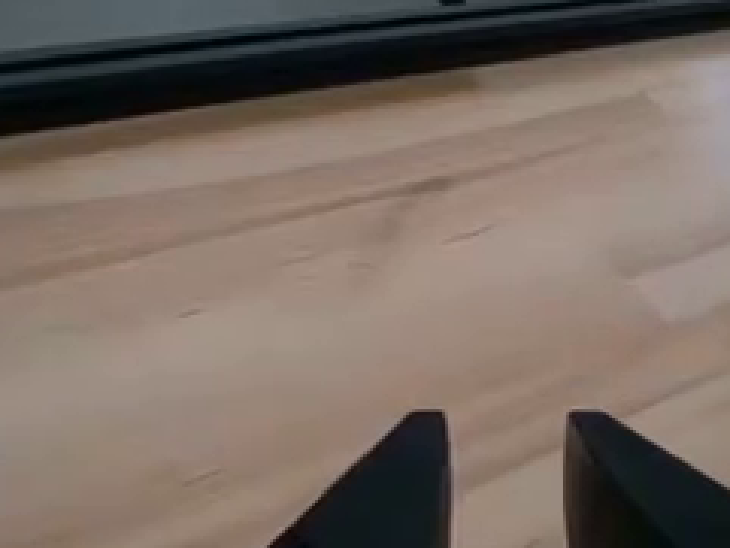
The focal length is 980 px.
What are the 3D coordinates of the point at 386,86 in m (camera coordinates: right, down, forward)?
(0.009, -0.078, 0.409)

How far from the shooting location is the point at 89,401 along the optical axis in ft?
0.854

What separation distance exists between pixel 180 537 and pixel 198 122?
17.2 centimetres

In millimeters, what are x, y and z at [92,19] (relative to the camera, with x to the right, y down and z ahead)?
(-583, -548, 2162)

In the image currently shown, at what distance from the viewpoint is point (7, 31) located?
80.75 inches

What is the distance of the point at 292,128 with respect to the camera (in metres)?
0.372

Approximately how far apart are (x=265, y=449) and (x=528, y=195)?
0.162 meters

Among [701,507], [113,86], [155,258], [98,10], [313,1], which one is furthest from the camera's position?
[313,1]

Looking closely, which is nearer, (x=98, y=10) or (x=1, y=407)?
(x=1, y=407)

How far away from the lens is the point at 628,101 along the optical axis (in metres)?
0.444

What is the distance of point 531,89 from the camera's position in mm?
434

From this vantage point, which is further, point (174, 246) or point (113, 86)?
point (113, 86)

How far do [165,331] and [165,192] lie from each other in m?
0.064

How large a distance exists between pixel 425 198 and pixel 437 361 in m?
0.081

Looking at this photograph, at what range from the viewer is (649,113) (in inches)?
17.36

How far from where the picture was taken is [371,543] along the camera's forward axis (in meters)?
0.072

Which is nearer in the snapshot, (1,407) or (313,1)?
(1,407)

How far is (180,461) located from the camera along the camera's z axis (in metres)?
0.252

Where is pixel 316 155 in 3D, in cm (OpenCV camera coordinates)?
(-1.7, -4.3, 36.2)

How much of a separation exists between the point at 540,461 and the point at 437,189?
0.123 m

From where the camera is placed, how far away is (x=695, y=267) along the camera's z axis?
0.360 metres

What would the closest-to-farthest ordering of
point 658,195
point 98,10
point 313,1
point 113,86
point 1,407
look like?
point 1,407
point 113,86
point 658,195
point 98,10
point 313,1

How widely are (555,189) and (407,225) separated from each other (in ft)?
0.234
